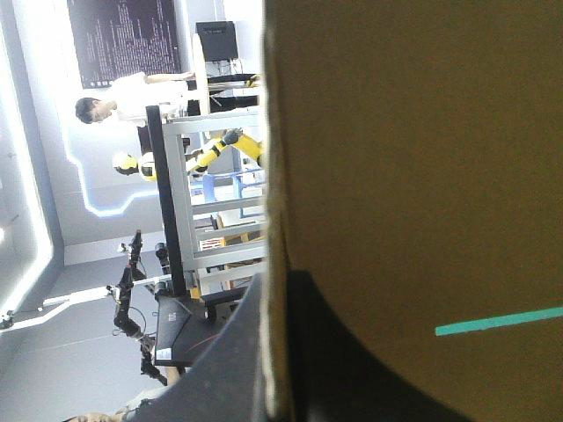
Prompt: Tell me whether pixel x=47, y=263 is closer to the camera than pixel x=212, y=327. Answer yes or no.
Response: No.

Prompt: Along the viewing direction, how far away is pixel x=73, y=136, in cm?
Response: 475 centimetres.

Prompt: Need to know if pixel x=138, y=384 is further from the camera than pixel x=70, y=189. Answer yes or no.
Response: No.

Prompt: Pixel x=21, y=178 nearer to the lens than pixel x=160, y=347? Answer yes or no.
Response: No.

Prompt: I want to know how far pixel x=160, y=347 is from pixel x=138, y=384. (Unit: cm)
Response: 242 centimetres.

